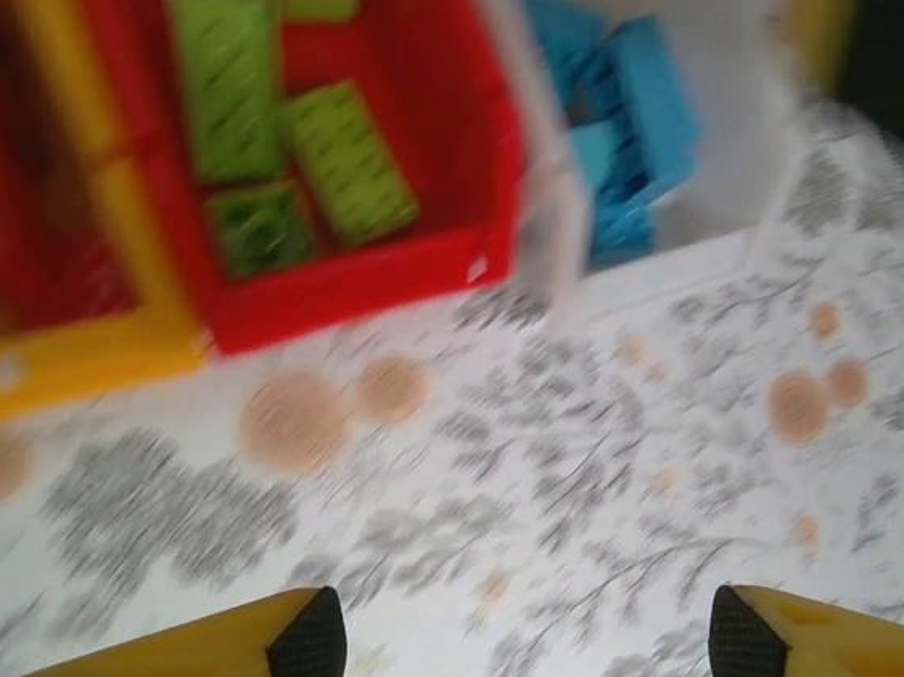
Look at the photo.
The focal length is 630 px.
Query: Hey, if I want the gripper to line up with the lime green lego at [365, 196], should it head down or up in the picture?
Result: up
Query: In camera terms, the target is the lime green lego at [365, 196]: what left/right, up/down and forward/back move should the lime green brick at [258, 221] make to get there?
Result: 0.037 metres right, then 0.014 metres up, then 0.017 metres forward
